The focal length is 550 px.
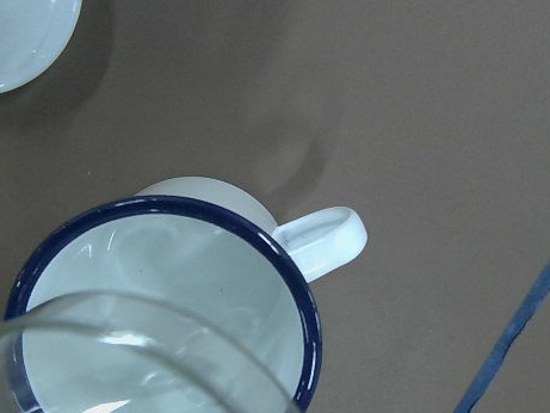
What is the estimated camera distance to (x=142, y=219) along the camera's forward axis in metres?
0.187

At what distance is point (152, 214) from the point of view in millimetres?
185

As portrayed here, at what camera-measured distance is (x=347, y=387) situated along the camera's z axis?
30.4 cm

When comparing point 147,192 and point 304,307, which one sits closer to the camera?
point 304,307

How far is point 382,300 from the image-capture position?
295 mm

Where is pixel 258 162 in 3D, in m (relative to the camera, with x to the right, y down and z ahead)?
(-0.008, -0.022, 0.279)

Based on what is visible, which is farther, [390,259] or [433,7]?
[390,259]

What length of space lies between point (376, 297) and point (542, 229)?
0.303 feet

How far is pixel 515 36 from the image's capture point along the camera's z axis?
0.269 metres

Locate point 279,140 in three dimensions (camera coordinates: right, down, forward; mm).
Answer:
(2, -33, 277)

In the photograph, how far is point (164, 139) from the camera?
27.6cm

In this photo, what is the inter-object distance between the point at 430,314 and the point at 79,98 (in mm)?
212

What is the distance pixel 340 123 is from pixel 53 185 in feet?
0.486

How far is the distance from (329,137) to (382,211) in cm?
4.7

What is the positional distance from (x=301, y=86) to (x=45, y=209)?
143 mm

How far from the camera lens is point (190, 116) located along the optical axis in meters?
0.274

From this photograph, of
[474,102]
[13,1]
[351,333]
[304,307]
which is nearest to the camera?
[304,307]

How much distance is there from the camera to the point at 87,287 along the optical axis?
0.213m

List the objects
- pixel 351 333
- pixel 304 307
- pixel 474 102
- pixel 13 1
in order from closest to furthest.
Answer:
pixel 304 307
pixel 13 1
pixel 474 102
pixel 351 333

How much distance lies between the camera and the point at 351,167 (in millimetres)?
281

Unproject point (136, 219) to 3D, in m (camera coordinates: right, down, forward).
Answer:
(-0.047, 0.004, 0.187)

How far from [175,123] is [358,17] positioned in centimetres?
10.2
